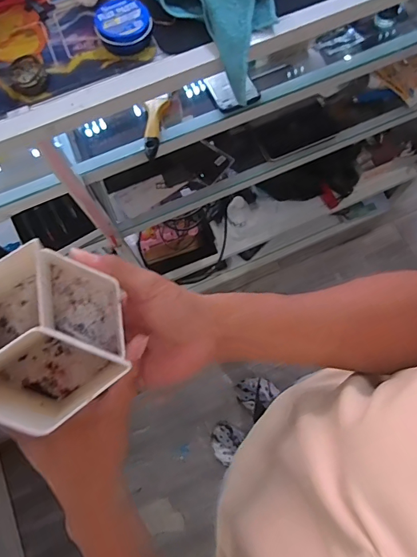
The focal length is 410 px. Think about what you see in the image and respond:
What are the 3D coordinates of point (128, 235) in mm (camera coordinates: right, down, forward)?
(-221, -119, 1145)

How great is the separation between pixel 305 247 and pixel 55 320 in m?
1.269

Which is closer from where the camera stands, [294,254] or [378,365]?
[378,365]

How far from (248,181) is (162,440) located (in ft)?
2.828

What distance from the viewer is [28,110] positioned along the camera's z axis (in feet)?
1.541

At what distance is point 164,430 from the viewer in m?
1.371

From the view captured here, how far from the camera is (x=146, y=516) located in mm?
1291

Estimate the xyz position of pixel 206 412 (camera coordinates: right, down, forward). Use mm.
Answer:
(-5, 441, 1395)

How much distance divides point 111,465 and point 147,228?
2.896 ft

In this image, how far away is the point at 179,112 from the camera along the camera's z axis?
3.162 feet

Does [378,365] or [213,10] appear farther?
[213,10]

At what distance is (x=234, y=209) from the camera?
103.5 centimetres

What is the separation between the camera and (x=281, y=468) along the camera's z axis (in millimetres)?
342

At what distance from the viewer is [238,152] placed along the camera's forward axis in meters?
1.008

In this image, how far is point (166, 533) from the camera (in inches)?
51.01

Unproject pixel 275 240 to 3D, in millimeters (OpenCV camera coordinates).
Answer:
(240, -135, 1478)

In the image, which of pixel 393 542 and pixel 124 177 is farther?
pixel 124 177

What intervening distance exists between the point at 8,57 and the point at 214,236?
0.804m

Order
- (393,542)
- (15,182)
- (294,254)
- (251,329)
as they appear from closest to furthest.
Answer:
(393,542) < (251,329) < (15,182) < (294,254)

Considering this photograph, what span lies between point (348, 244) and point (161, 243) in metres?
0.734

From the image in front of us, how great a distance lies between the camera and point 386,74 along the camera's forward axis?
37.75 inches

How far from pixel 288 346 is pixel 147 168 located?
2.254ft

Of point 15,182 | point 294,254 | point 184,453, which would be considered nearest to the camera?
point 15,182
